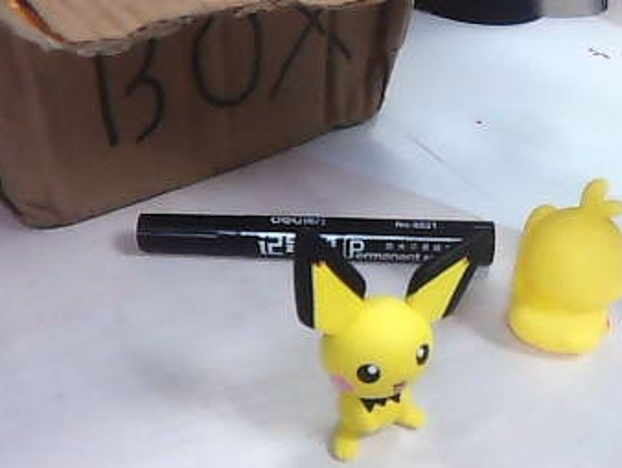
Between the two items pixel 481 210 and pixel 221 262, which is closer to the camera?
pixel 221 262

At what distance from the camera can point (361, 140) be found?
0.412 meters

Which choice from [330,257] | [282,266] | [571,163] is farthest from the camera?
[571,163]

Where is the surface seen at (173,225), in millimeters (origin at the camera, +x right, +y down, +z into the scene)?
(-51, -3, 330)

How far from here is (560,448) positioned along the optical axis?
25.3 centimetres

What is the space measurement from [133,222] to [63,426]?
4.29 inches

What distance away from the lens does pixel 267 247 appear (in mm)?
329

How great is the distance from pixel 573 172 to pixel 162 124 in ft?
0.620

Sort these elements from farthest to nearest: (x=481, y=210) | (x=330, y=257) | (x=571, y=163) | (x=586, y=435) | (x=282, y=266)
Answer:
(x=571, y=163), (x=481, y=210), (x=282, y=266), (x=586, y=435), (x=330, y=257)

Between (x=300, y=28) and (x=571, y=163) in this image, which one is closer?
(x=300, y=28)

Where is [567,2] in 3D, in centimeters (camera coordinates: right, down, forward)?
(8.5, -7.7, 27.7)

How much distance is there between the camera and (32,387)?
0.279m

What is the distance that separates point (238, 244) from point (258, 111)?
7.7cm

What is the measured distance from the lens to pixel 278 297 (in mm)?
315

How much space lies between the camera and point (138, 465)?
25.2 cm

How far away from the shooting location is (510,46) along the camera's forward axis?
1.680 feet

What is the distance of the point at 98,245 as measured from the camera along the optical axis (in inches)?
13.42

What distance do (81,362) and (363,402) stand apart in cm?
10.0

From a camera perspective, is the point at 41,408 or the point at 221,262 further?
the point at 221,262

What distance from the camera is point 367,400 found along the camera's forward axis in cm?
24.4

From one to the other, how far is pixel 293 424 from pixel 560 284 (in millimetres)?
100

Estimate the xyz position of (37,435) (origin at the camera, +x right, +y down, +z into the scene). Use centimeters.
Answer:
(-8.1, 6.1, 26.2)

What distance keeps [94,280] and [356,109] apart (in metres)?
0.159
